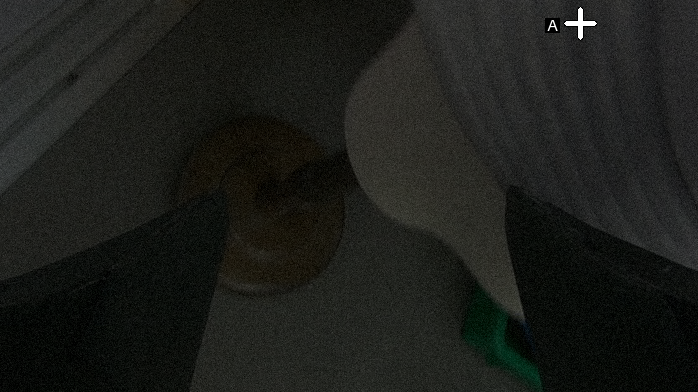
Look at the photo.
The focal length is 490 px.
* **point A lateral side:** right
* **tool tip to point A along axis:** 0.4 inches
